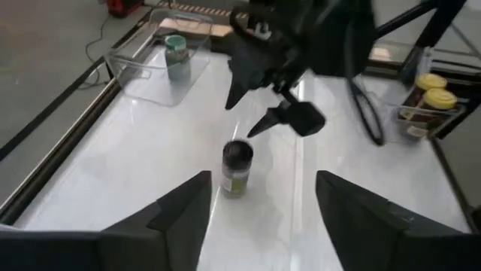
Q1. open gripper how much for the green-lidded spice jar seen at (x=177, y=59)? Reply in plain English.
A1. The breadth of the green-lidded spice jar seen at (x=177, y=59) is about 52 millimetres.

